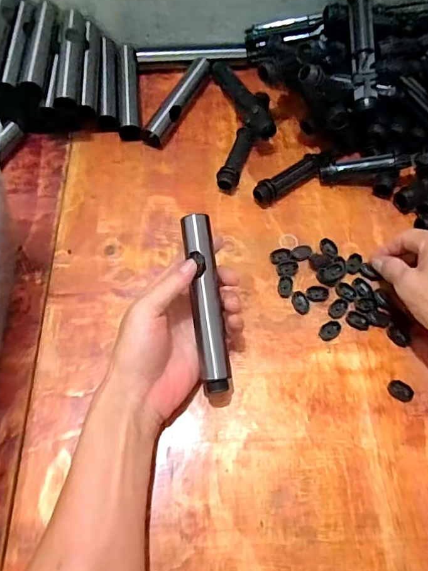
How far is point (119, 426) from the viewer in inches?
13.68

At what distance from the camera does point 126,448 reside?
34.5 centimetres

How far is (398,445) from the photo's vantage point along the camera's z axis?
392 mm

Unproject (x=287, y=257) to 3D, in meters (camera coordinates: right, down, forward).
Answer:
(0.075, -0.029, 0.465)

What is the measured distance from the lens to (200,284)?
388mm

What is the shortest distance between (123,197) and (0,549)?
1.104ft

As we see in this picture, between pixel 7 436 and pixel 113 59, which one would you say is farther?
pixel 113 59

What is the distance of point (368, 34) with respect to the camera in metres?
0.489

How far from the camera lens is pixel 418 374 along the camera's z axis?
420mm

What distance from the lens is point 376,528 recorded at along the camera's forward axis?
363 mm

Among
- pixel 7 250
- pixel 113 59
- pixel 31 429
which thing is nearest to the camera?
pixel 31 429

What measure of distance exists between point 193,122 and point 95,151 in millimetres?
121

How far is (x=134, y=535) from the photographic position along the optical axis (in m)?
0.326

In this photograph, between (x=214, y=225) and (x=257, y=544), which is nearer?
(x=257, y=544)

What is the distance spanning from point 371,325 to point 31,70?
438 millimetres

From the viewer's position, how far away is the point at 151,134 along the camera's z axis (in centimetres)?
51.6

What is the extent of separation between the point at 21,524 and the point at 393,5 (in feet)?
2.174

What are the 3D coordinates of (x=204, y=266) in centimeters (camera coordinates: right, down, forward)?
(-0.8, -1.6, 38.5)

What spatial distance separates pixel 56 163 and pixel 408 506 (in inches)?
18.94

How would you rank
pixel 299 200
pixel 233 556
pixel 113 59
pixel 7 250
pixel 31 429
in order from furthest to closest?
pixel 113 59, pixel 299 200, pixel 7 250, pixel 31 429, pixel 233 556

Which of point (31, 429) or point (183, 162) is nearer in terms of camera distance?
point (31, 429)

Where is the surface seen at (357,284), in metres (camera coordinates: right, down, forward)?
(0.142, -0.001, 0.454)

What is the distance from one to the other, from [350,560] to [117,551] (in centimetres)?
17.8
